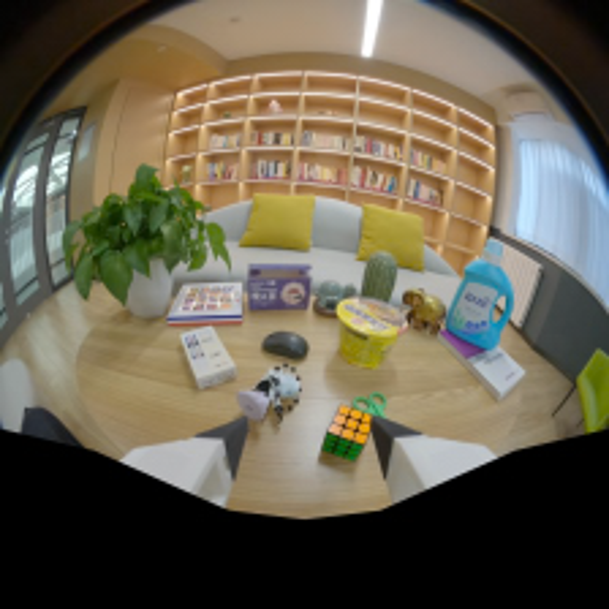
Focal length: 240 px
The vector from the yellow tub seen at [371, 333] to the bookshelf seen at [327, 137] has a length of 2451 mm.
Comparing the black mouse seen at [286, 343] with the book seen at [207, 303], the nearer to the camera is the black mouse.
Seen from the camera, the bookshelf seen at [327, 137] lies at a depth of 2027 mm.
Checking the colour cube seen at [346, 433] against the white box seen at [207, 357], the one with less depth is the colour cube.
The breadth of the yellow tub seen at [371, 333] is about 105 mm.
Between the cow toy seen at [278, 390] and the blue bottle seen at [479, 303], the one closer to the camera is the cow toy.
